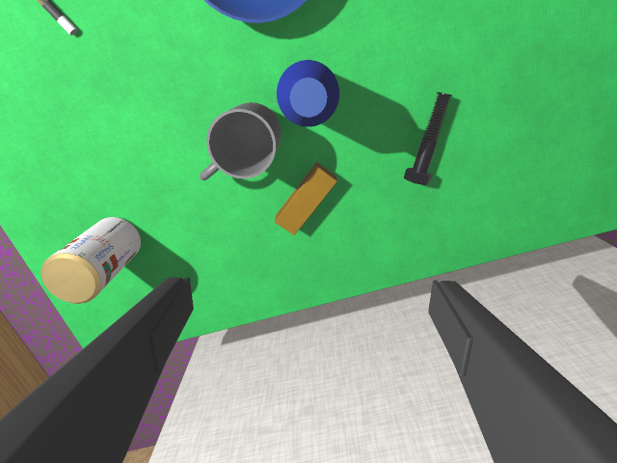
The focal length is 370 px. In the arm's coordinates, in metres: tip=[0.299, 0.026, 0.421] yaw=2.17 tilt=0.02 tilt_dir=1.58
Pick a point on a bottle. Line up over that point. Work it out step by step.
Bottle: pixel (308, 93)
Spot straight below the gripper: (307, 133)
Gap right in the picture ≈ 0.000 m
Gap up in the picture ≈ 0.057 m
Picture right, in the arm's axes = (cos(yaw), sin(yaw)) = (cos(2.17), sin(2.17)) = (-0.564, 0.826)
Picture up, in the arm's axes = (-sin(yaw), cos(yaw)) = (-0.826, -0.564)
Move = gap right × picture right + gap up × picture up = 0.000 × (-0.564, 0.826) + 0.057 × (-0.826, -0.564) = (-0.047, -0.032) m
Target = tip + move = (0.299, 0.026) + (-0.047, -0.032) = (0.252, -0.006) m
Length of the move = √((-0.047)² + (-0.032)²) = 0.057 m
Lined up before the move (within 0.02 m)? 0.057 ≥ 0.02, so no
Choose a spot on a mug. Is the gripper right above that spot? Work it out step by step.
Mug: pixel (242, 141)
Spot straight below the gripper: (307, 133)
Gap right in the picture ≈ -0.083 m
Gap up in the picture ≈ -0.010 m
Picture right, in the arm's axes = (cos(yaw), sin(yaw)) = (cos(2.17), sin(2.17)) = (-0.564, 0.826)
Picture up, in the arm's axes = (-sin(yaw), cos(yaw)) = (-0.826, -0.564)
Move = gap right × picture right + gap up × picture up = -0.083 × (-0.564, 0.826) + (-0.010) × (-0.826, -0.564) = (0.055, -0.063) m
Target = tip + move = (0.299, 0.026) + (0.055, -0.063) = (0.354, -0.037) m
Length of the move = √(0.055² + (-0.063)²) = 0.084 m
Lined up (within 0.02 m)? 0.084 ≥ 0.02, so no
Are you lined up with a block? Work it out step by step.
Block: pixel (306, 198)
Spot straight below the gripper: (307, 133)
Gap right in the picture ≈ -0.001 m
Gap up in the picture ≈ -0.077 m
Picture right, in the arm's axes = (cos(yaw), sin(yaw)) = (cos(2.17), sin(2.17)) = (-0.564, 0.826)
Picture up, in the arm's axes = (-sin(yaw), cos(yaw)) = (-0.826, -0.564)
Move = gap right × picture right + gap up × picture up = -0.001 × (-0.564, 0.826) + (-0.077) × (-0.826, -0.564) = (0.064, 0.043) m
Target = tip + move = (0.299, 0.026) + (0.064, 0.043) = (0.363, 0.069) m
Length of the move = √(0.064² + 0.043²) = 0.077 m
Lined up (within 0.02 m)? 0.077 ≥ 0.02, so no
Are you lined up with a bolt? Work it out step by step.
Bolt: pixel (428, 143)
Spot straight below the gripper: (307, 133)
Gap right in the picture ≈ 0.150 m
Gap up in the picture ≈ -0.007 m
Picture right, in the arm's axes = (cos(yaw), sin(yaw)) = (cos(2.17), sin(2.17)) = (-0.564, 0.826)
Picture up, in the arm's axes = (-sin(yaw), cos(yaw)) = (-0.826, -0.564)
Move = gap right × picture right + gap up × picture up = 0.150 × (-0.564, 0.826) + (-0.007) × (-0.826, -0.564) = (-0.079, 0.128) m
Target = tip + move = (0.299, 0.026) + (-0.079, 0.128) = (0.220, 0.154) m
Length of the move = √((-0.079)² + 0.128²) = 0.150 m
Lined up (within 0.02 m)? 0.150 ≥ 0.02, so no
